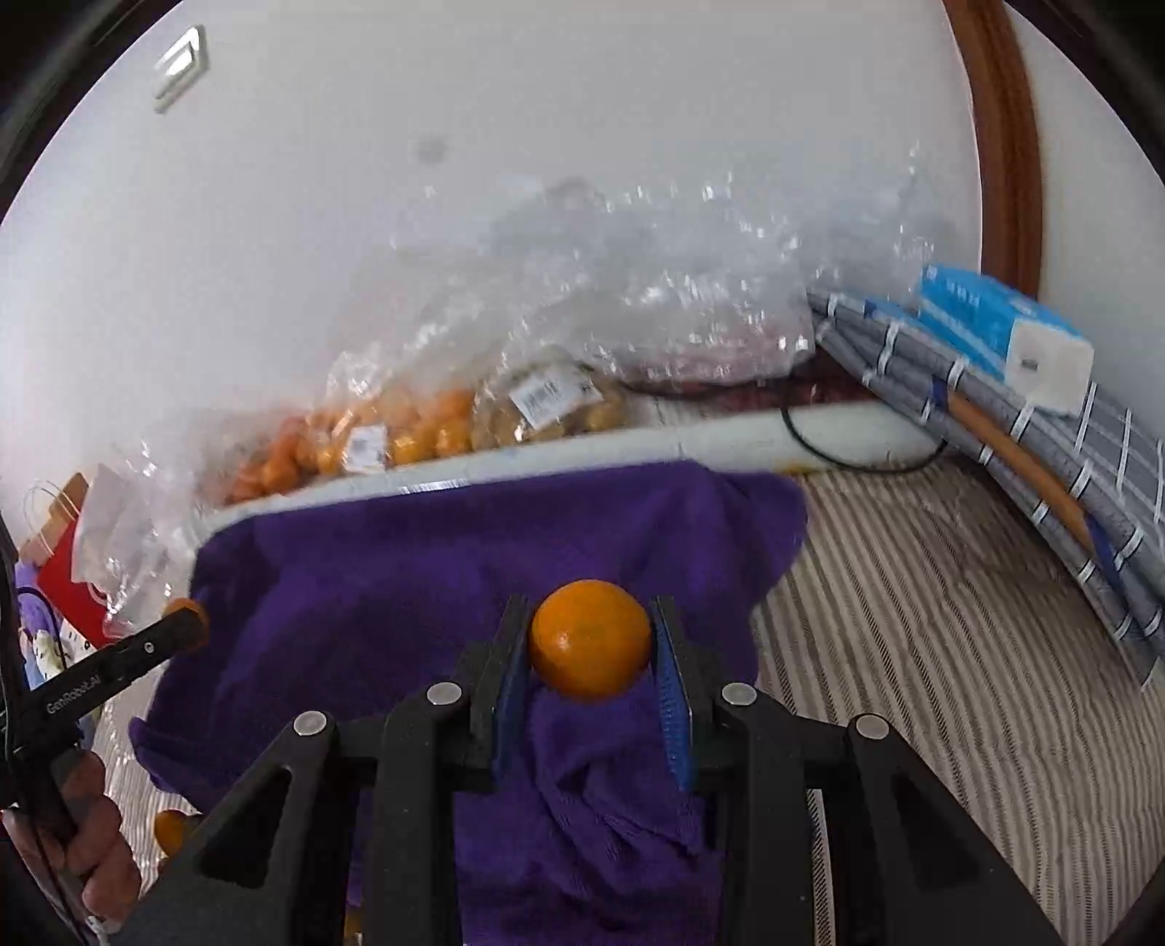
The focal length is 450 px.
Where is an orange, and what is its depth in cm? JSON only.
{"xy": [588, 632], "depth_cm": 10.0}
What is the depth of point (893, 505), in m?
0.209
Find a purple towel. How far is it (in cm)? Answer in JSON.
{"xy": [337, 609], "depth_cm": 23.1}
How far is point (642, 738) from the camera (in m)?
0.147
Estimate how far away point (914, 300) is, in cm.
28.1
